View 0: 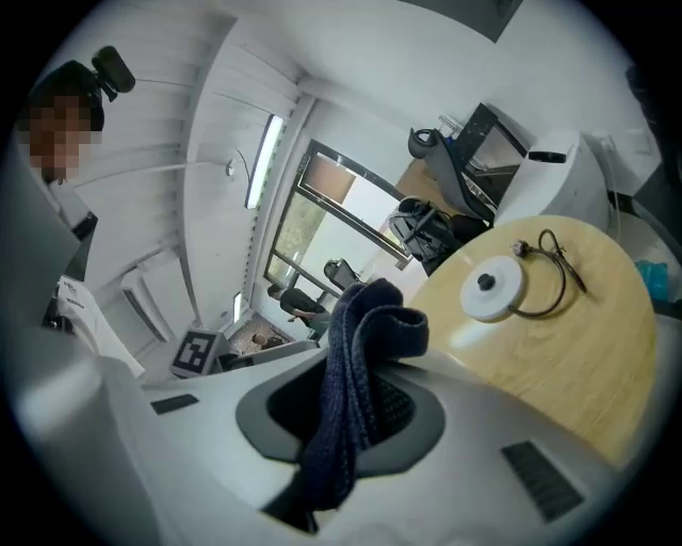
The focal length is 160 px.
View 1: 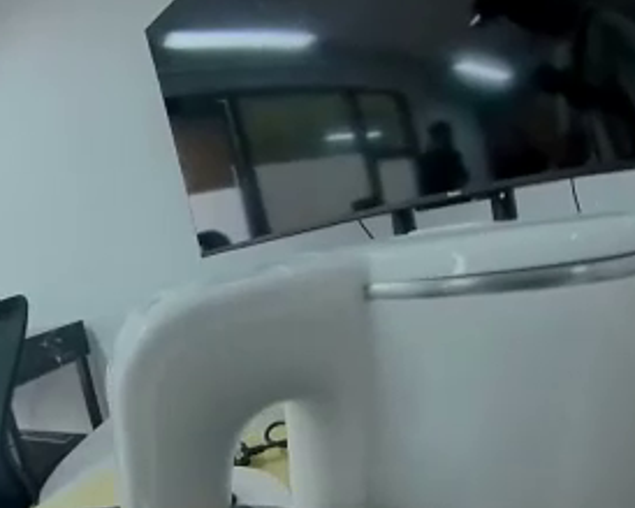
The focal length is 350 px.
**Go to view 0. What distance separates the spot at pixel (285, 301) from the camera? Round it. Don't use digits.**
two hundred twenty-two centimetres

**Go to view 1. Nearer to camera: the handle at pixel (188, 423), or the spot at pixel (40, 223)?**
the handle at pixel (188, 423)

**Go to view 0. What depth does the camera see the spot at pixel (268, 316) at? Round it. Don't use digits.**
four hundred forty-seven centimetres

